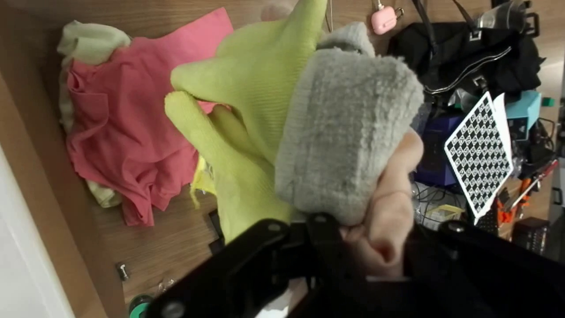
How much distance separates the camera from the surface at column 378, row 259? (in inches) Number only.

4.5

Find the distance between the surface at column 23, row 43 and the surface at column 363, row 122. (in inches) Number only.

21.0

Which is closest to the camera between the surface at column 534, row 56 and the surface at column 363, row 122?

surface at column 363, row 122

